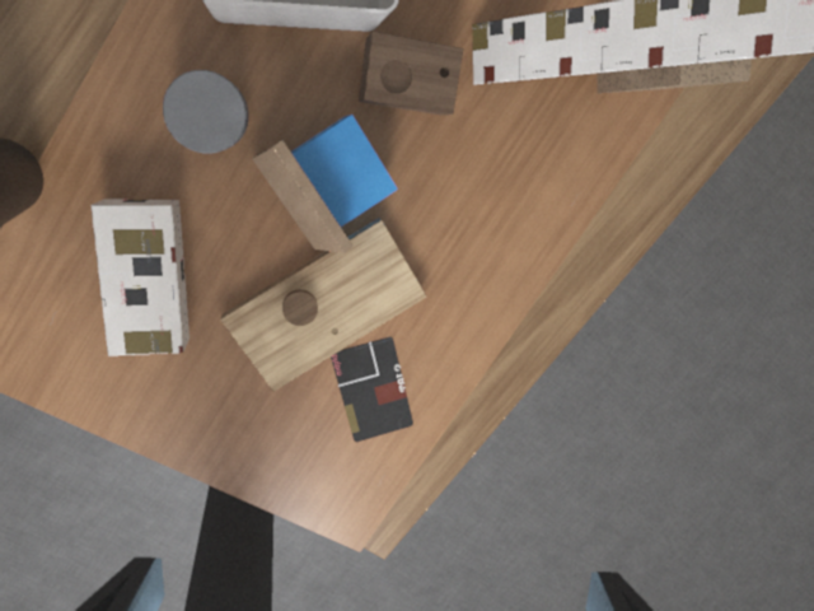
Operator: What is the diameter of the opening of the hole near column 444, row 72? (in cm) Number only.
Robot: 0.7
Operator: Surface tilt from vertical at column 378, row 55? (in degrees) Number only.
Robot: 90
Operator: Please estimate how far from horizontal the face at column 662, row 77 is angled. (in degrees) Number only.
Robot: 90
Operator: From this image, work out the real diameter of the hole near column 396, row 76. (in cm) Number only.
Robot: 2.2
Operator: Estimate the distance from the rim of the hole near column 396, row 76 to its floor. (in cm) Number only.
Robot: 0.4
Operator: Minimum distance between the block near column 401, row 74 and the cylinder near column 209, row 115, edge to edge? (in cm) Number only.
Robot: 8.0
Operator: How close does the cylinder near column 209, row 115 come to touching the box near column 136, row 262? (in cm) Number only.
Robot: 4.0
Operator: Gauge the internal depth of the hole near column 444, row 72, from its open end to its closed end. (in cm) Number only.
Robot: 0.7
